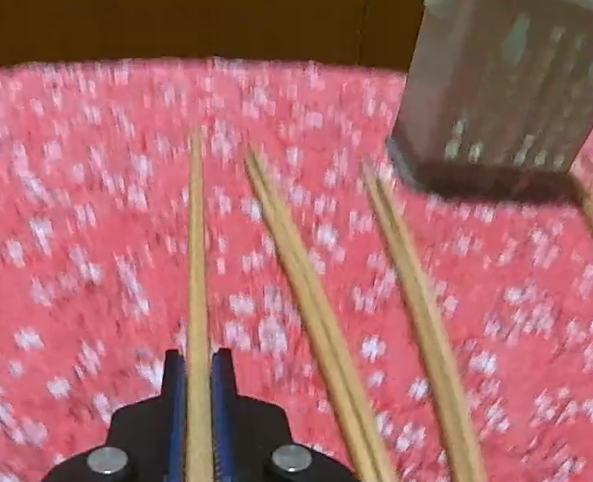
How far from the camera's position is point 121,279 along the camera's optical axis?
20.6 centimetres

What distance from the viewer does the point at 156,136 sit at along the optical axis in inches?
11.13

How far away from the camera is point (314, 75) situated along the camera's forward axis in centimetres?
36.8

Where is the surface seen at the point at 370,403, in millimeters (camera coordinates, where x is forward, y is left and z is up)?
(188, -32, -64)

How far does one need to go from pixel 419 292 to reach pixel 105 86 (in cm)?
24.9

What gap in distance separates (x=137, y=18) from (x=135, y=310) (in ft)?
4.068

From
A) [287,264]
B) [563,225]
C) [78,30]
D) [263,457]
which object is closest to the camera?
[263,457]

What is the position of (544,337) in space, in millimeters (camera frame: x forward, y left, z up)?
(226, -130, -48)

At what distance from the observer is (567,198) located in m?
0.321

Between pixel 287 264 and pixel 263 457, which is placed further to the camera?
pixel 287 264

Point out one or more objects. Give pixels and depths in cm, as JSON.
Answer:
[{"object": "holder", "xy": [511, 75], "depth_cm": 23.5}]

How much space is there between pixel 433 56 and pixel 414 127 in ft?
0.149

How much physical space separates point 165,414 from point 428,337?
5.90 inches

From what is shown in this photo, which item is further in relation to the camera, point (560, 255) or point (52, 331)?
point (560, 255)

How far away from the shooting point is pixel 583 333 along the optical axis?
233 mm

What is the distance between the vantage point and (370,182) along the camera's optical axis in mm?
285

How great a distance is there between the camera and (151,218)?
0.774 ft

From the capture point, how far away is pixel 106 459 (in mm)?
70
